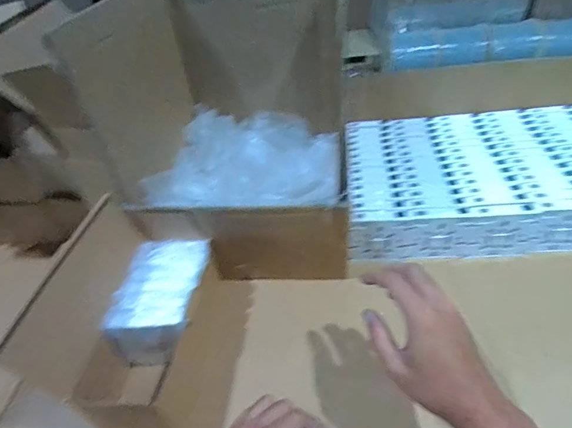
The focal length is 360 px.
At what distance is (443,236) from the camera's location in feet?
1.754

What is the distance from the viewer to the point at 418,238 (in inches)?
21.01

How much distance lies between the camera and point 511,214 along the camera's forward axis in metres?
0.505

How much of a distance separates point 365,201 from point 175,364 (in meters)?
0.341

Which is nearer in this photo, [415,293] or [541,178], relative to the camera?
[415,293]

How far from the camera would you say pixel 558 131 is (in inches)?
24.84

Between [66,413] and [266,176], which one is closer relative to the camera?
[66,413]

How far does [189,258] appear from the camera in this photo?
0.461 meters

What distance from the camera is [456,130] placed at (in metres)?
0.661

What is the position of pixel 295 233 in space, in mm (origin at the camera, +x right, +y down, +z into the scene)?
(13, 27, 489)

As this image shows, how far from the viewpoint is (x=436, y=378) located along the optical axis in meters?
0.292

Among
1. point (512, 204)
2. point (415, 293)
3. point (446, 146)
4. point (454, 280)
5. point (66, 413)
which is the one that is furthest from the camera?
point (446, 146)

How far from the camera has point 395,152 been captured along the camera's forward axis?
629mm

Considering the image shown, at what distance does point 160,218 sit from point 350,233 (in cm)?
26.7

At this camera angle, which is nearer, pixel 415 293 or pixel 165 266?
pixel 415 293

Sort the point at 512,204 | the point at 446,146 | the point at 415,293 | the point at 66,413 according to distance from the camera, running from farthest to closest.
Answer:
the point at 446,146 → the point at 512,204 → the point at 66,413 → the point at 415,293

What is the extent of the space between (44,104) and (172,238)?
0.746 feet

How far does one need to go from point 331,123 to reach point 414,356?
1.632 feet

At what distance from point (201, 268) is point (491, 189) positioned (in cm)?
43.5

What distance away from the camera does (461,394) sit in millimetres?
285

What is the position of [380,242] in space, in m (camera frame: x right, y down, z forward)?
(0.142, 0.042, 0.544)

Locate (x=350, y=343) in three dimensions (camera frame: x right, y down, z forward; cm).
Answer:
(8.3, 16.9, 47.6)

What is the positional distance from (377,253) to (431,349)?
0.888ft
